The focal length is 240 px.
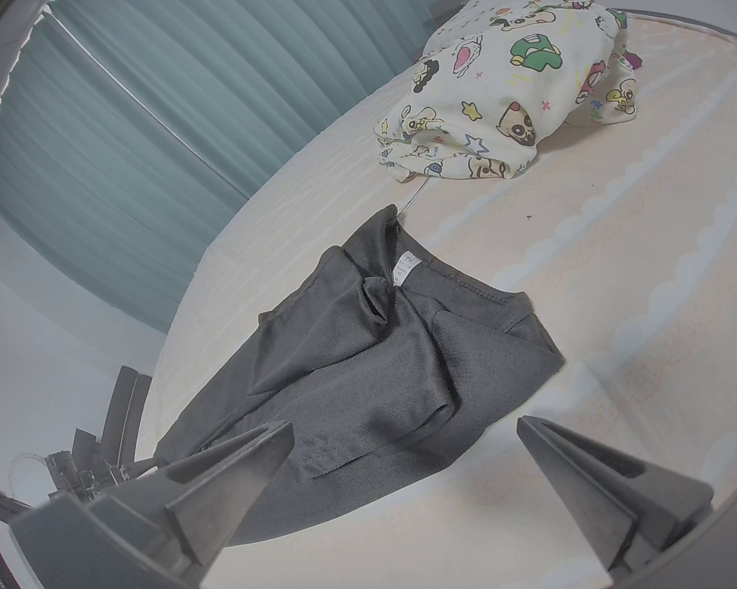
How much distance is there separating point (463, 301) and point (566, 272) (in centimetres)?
6.7

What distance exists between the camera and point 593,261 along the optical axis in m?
0.108

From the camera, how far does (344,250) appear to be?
9.53 inches

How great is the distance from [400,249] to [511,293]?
10.5cm

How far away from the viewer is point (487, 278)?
15.1 cm

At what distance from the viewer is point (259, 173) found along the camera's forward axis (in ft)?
4.656

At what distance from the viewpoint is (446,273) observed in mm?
171

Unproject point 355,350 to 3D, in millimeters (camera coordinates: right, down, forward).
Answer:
(-10, 40, 174)

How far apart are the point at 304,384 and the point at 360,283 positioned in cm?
9.5

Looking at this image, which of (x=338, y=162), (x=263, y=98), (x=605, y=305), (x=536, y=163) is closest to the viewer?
(x=605, y=305)

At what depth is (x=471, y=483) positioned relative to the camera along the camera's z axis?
0.093m

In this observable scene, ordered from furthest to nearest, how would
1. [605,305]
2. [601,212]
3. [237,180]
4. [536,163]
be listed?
[237,180]
[536,163]
[601,212]
[605,305]

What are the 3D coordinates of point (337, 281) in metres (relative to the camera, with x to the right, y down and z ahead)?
(-0.028, -0.012, 0.225)

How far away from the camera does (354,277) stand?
211 mm

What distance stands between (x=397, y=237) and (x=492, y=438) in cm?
17.9

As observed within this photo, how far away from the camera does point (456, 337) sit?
12.6cm

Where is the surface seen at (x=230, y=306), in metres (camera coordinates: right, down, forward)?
(-0.264, 0.022, 0.442)

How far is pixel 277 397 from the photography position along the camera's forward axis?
0.207 m

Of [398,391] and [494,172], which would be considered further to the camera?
[494,172]

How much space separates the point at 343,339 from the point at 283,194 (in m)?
0.650

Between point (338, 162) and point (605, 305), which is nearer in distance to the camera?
point (605, 305)

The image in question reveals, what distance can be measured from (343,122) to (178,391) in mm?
1002

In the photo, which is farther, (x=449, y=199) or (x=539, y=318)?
(x=449, y=199)
